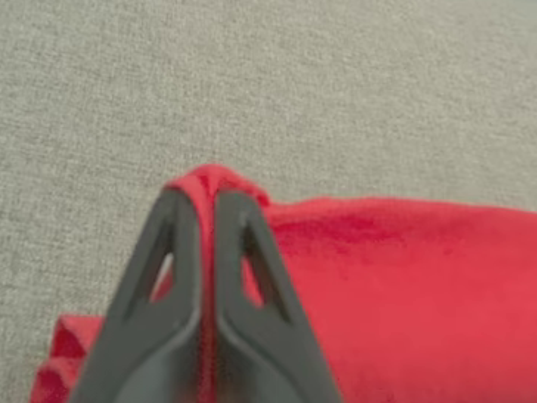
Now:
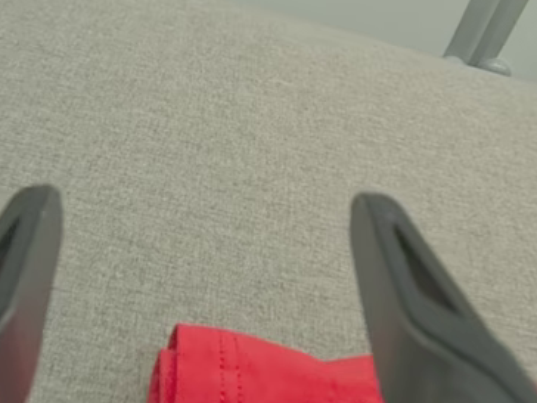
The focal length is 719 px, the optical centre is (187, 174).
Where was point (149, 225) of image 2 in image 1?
[27, 187]
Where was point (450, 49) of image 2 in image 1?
out of view
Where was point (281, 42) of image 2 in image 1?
out of view
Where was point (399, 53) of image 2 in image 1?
out of view
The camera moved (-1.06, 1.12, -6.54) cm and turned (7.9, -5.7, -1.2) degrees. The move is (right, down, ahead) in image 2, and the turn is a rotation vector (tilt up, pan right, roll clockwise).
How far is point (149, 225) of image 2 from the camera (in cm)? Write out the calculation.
Match in image 1: (27, 187)
Lens distortion: small
Corrected for the turn = (27, 187) rotated by (-7.9, 5.7, 1.2) degrees = (98, 283)
Disparity in y = 283 - 225 = 58 px
Pixels from centre = 283 - 174 = 109 px
Depth = (focal length × move down - pixels from centre × move ahead) / disparity = (719 × 1.12 - 109 × (-6.54)) / 58 = (805.28 - (-712.86)) / 58 = 1518.14 / 58 = 26.2 cm
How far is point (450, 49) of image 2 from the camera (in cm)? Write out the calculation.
Match in image 1: out of view, so can't triangulate
Depth by eye ≈ 77.6 cm
